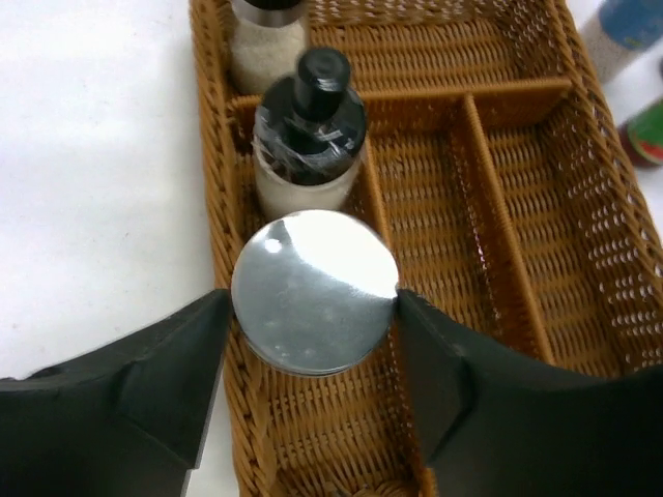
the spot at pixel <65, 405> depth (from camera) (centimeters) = 5.8
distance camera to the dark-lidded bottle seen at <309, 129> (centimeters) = 19.5
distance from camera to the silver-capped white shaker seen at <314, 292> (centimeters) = 13.6
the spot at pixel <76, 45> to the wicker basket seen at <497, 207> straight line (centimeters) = 36.0
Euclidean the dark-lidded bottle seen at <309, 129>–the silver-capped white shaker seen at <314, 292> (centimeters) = 9.3
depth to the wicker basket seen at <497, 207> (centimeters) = 27.1
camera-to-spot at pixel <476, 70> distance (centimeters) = 36.0
